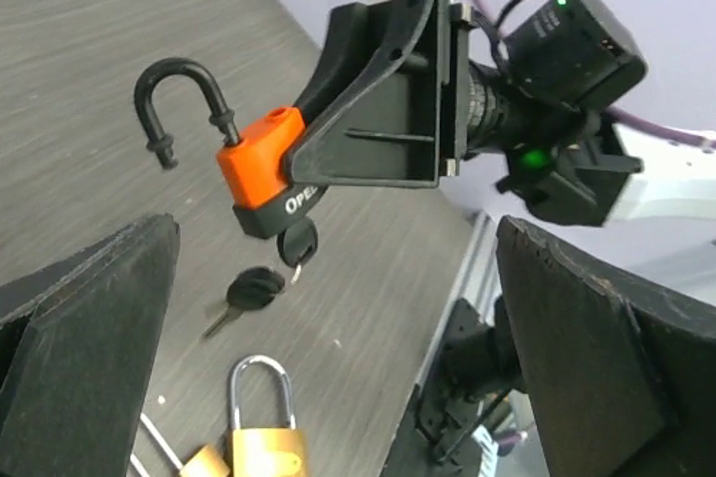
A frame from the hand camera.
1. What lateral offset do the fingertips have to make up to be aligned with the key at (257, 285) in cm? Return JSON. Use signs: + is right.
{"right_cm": -3.9}
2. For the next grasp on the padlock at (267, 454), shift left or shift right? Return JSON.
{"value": "left"}
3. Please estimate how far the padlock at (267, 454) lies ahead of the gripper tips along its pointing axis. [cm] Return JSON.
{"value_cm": 1.3}
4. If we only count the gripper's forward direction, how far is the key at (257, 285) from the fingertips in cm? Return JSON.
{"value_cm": 4.0}
